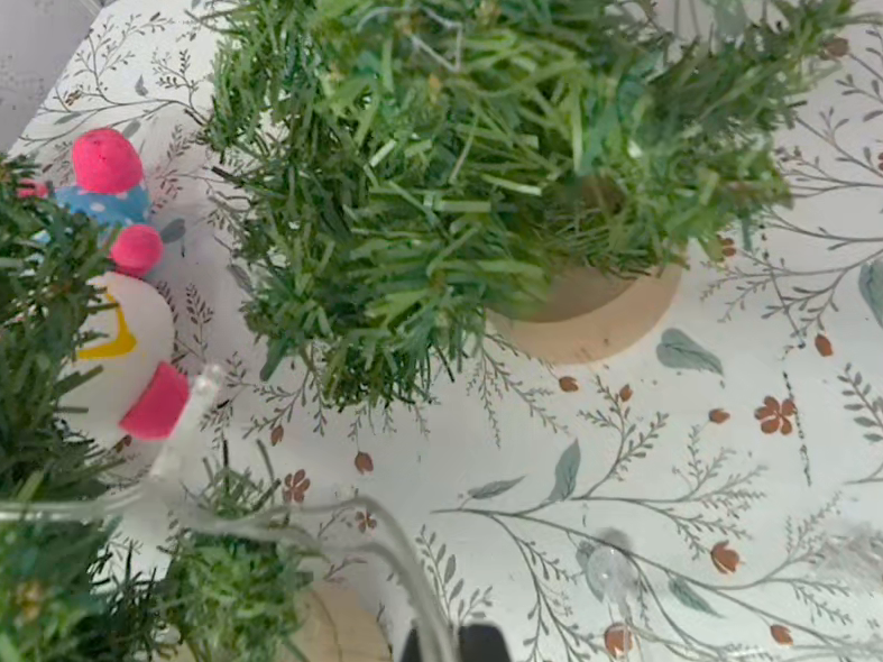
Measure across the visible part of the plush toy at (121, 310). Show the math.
Actual size: about 18.4 cm
Endpoints: (111, 131), (129, 435)
Size in the image = sqrt((129 - 111)^2 + (435 - 131)^2) = 305 px
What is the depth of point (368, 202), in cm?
20.3
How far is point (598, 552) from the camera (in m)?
0.33
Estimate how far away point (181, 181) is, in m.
0.54
